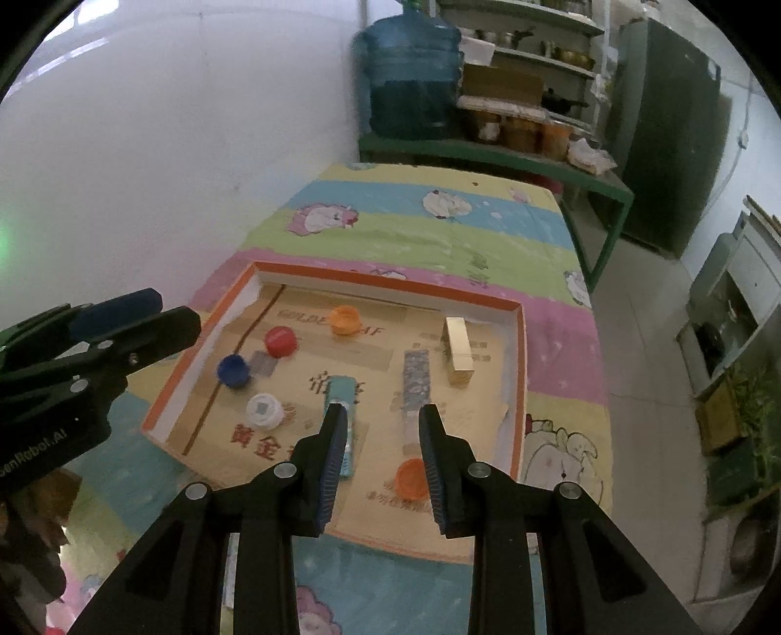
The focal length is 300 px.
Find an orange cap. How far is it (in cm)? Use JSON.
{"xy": [344, 320], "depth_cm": 28.7}
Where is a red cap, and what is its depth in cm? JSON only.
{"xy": [281, 340], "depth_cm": 26.5}
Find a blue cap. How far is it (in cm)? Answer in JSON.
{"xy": [233, 370], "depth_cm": 24.7}
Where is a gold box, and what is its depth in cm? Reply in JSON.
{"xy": [458, 349], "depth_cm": 25.2}
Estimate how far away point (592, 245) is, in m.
1.308
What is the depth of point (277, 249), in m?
0.394
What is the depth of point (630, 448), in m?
0.648
